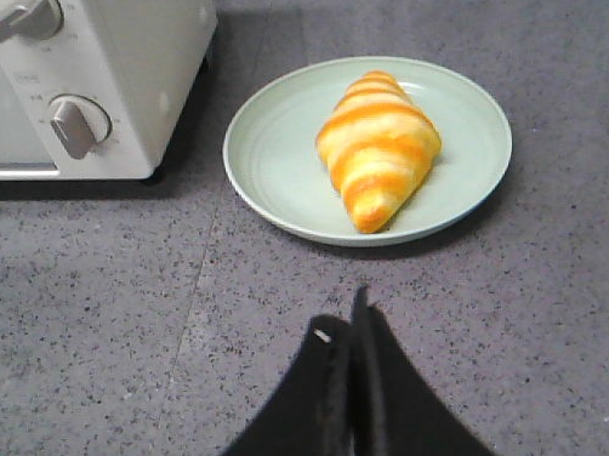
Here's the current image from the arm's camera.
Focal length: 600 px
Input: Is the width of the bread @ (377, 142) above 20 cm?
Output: no
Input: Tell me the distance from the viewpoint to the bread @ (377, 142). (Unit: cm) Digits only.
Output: 37.6
